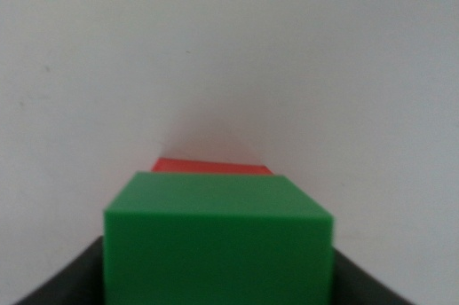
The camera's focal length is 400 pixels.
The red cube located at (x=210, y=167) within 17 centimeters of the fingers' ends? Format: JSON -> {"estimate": true}
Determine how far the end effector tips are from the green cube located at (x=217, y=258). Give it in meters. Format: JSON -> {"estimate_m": 0.029}
